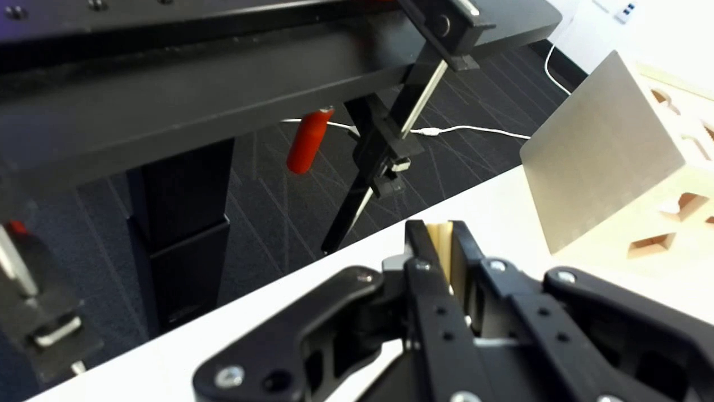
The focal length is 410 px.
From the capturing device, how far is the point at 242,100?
17.5 cm

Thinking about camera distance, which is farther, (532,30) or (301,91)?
(532,30)

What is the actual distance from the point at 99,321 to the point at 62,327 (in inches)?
36.52

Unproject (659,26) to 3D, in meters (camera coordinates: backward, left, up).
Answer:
(-2.056, -1.503, 0.865)

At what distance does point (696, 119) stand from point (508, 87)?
198.0 cm

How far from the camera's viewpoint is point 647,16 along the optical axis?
6.839 feet

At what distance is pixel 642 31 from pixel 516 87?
25.95 inches

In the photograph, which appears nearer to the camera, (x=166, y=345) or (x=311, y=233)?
(x=166, y=345)

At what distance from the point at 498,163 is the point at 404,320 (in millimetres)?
1783

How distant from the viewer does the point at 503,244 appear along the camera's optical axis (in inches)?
15.16

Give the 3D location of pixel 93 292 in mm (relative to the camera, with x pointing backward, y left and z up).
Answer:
(-968, 612, -212)

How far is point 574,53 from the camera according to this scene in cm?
244.9

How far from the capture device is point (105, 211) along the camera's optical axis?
1.090 m

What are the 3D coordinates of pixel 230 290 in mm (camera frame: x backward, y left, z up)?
(-1077, 327, -233)

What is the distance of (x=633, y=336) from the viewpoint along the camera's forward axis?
0.103 meters

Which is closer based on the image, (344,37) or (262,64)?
(262,64)

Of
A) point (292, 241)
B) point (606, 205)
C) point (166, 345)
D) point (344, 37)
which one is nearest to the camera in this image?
point (344, 37)

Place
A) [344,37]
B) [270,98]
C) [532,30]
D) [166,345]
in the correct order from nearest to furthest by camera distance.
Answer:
1. [270,98]
2. [344,37]
3. [166,345]
4. [532,30]

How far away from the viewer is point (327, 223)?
1.304 meters

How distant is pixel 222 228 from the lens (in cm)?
41.7

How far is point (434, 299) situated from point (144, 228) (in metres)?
0.330

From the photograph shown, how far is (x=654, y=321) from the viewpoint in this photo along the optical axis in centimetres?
10.0

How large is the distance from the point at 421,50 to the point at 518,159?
1.767 m
